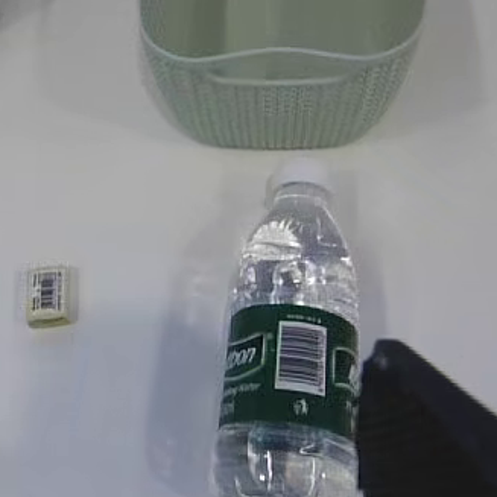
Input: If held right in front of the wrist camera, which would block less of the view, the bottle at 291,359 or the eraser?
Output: the eraser
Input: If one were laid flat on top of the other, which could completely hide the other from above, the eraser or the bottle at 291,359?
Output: the bottle
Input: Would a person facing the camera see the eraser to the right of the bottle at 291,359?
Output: yes
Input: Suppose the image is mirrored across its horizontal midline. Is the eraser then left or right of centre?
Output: left
